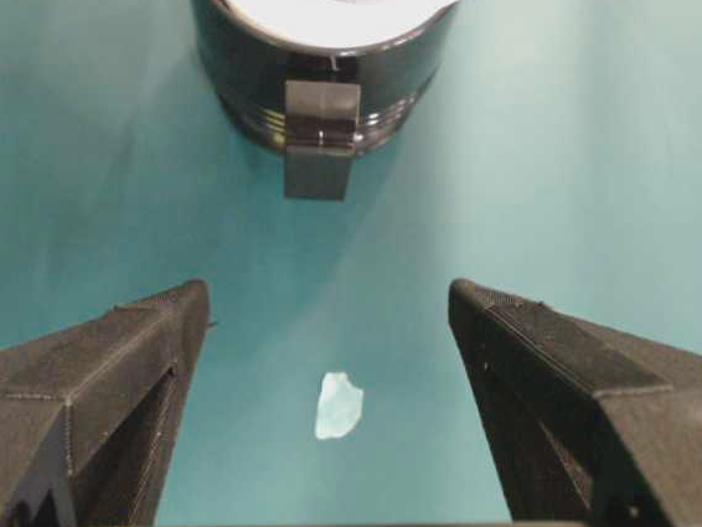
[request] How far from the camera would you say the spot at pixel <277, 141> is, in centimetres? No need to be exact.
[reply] The spot at pixel <277, 141> sits about 22 centimetres away.
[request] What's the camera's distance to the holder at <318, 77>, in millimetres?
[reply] The camera is 169 millimetres from the holder at <318, 77>.
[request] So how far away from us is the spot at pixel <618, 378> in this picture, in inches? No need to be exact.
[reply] 4 inches from the camera.
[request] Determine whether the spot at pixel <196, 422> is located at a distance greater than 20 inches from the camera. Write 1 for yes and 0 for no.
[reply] 0
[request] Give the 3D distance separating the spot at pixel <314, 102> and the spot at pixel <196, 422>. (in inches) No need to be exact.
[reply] Looks like 4 inches.
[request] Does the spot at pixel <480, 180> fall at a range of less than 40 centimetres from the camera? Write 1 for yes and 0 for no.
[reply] 1
